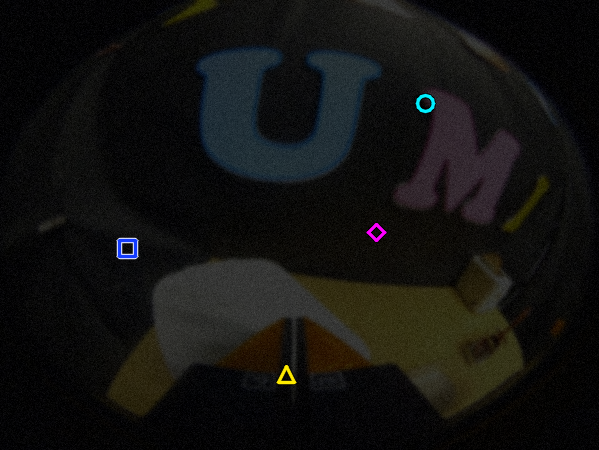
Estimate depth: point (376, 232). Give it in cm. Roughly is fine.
The distance from the camera to point (376, 232) is 45 cm.
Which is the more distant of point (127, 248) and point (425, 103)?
Between point (127, 248) and point (425, 103), the more distant from the lens is point (127, 248).
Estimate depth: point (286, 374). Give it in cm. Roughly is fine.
The distance between the lens and point (286, 374) is 6 cm.
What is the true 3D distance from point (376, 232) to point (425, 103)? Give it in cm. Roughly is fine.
Straight-line distance, point (376, 232) to point (425, 103): 35 cm.
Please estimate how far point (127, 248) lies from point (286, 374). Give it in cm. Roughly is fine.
Point (127, 248) and point (286, 374) sit about 65 cm from each other.
